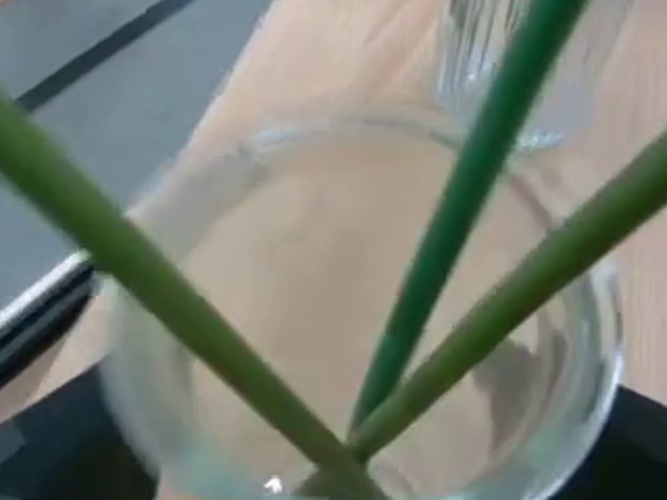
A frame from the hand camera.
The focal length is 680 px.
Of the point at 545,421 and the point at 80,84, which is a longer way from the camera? the point at 80,84
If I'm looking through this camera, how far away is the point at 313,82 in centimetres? approximately 34.7 centimetres
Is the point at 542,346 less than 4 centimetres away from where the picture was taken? no
